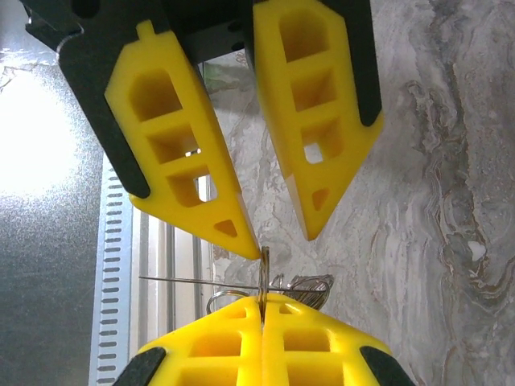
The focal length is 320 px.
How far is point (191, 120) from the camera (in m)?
0.077
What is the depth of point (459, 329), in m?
0.319
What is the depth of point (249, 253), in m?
0.091
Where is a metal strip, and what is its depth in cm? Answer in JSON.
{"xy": [111, 303], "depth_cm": 33.6}
